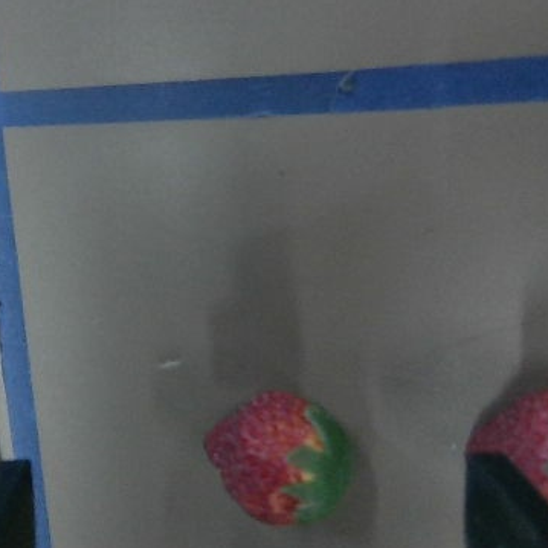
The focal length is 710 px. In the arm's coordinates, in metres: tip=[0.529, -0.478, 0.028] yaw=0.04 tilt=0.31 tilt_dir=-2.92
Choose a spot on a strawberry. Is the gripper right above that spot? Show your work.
Strawberry: at (278, 451)
Going straight down, the gripper lands at: (251, 459)
Error right in the image ≈ 0.006 m
Error up in the image ≈ 0.003 m
Image right, in the arm's axes = (cos(yaw), sin(yaw)) = (cos(0.04), sin(0.04)) = (0.999, 0.040)
Image up, in the arm's axes = (-sin(yaw), cos(yaw)) = (-0.040, 0.999)
Move = error right × image right + error up × image up = 0.006 × (0.999, 0.040) + 0.003 × (-0.040, 0.999) = (0.006, 0.003) m
New position = tip + move = (0.529, -0.478) + (0.006, 0.003) = (0.535, -0.475) m
Length of the move = √(0.006² + 0.003²) = 0.007 m
Lined up (within 0.02 m)? 0.007 < 0.02, so yes
